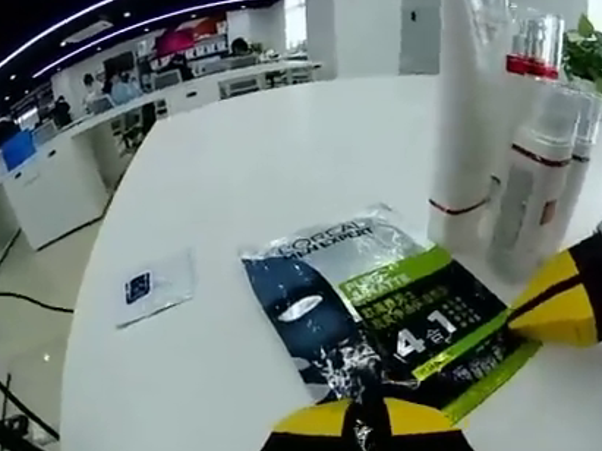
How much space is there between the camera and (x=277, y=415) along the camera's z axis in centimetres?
11.6

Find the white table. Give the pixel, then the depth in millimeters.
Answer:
(201,182), 344 millimeters

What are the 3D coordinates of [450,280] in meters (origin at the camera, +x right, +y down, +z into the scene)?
(0.086, 0.031, 0.162)

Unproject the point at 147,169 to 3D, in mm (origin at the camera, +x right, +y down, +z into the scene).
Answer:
(-245, -92, 440)

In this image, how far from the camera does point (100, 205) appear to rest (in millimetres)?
2167

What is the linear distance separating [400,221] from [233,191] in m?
0.170

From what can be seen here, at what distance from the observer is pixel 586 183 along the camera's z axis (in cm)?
25.2

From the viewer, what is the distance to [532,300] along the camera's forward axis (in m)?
0.117

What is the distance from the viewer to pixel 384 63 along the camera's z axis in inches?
97.11

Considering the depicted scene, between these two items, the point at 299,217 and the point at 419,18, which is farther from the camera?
the point at 419,18

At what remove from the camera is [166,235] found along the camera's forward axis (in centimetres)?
25.8

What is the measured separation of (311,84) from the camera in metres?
0.937

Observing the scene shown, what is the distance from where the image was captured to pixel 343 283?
17.1 cm

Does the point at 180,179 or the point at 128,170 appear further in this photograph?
the point at 128,170

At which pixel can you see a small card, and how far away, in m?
(154, 287), 0.201 m

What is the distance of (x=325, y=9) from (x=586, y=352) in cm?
287.8

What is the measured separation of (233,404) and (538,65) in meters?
0.252

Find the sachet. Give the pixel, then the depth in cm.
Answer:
[377, 314], 15.0 cm

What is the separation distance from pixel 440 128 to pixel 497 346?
11.8cm

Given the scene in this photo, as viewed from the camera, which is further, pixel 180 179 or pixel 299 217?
pixel 180 179
